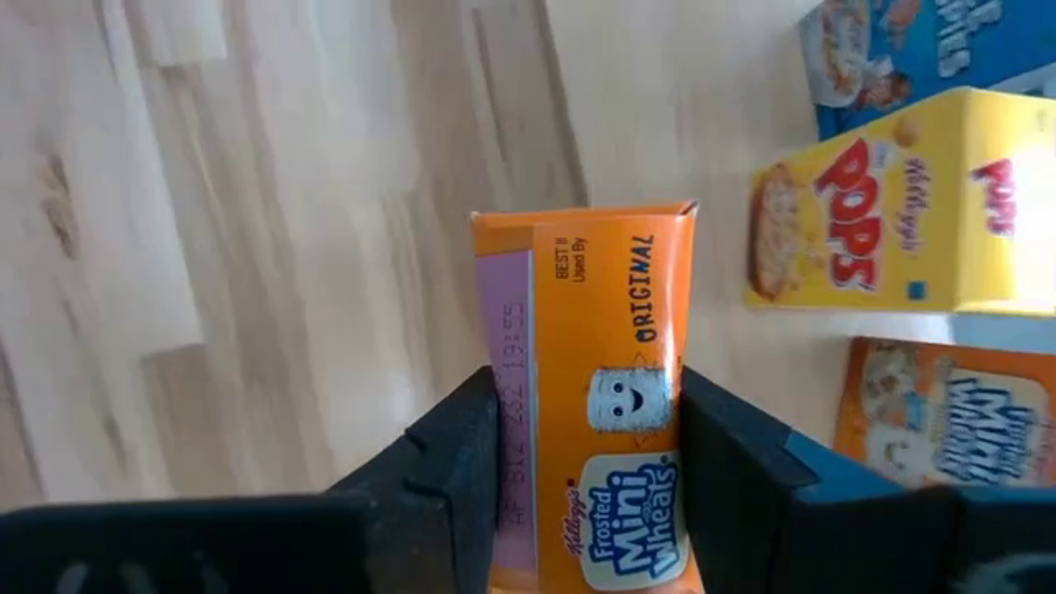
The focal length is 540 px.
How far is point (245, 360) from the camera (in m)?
0.29
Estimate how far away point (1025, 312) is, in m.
0.17
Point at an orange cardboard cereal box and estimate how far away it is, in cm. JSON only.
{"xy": [584, 269], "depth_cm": 8.7}
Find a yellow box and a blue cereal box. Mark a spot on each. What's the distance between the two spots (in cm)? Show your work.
Yellow box: at (903, 215), depth ≈ 18.9 cm
Blue cereal box: at (893, 50), depth ≈ 23.8 cm
Offset across the image ≈ 8.7 cm
Depth offset = 23.8 - 18.9 = 4.9 cm
Straight-line distance = √(offset across the image² + depth offset²) = √(8.7² + 4.9²) = 10.0 cm
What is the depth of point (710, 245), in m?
0.29
